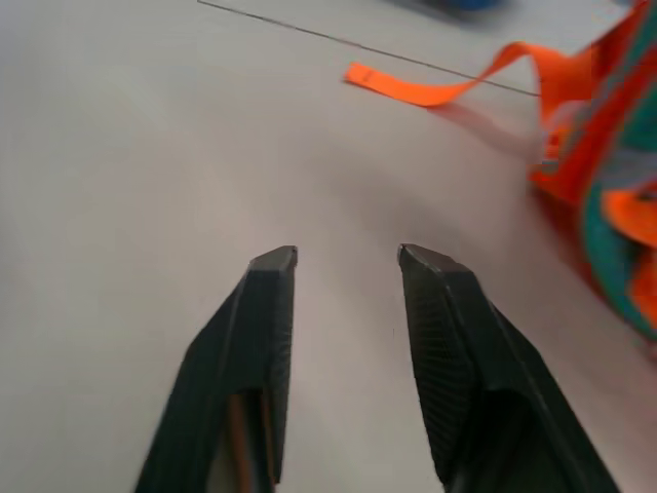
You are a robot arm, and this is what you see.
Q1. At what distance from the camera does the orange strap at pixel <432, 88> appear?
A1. approx. 0.275 m

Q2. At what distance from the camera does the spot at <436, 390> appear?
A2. approx. 0.071 m

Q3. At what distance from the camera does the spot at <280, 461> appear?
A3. approx. 0.070 m

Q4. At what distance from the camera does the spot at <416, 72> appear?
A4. approx. 0.292 m

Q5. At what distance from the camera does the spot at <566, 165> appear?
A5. approx. 0.186 m

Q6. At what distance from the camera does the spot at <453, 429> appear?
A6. approx. 0.064 m

